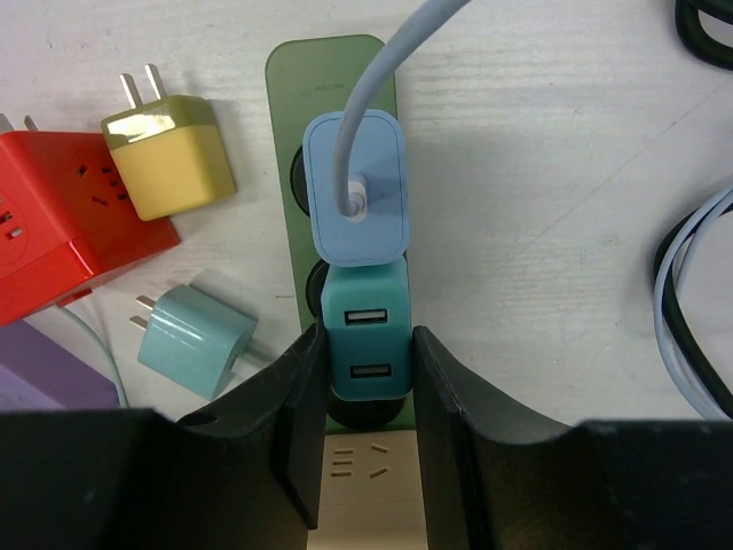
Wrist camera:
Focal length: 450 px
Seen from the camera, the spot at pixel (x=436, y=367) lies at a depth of 105 mm.
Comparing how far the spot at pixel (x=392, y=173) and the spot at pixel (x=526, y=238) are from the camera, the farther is the spot at pixel (x=526, y=238).
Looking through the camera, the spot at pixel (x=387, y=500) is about 158 mm away.
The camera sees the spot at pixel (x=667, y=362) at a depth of 199 mm.
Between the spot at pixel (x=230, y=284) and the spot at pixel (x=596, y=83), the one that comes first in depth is the spot at pixel (x=596, y=83).
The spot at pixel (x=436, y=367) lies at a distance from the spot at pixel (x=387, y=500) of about 79 mm.
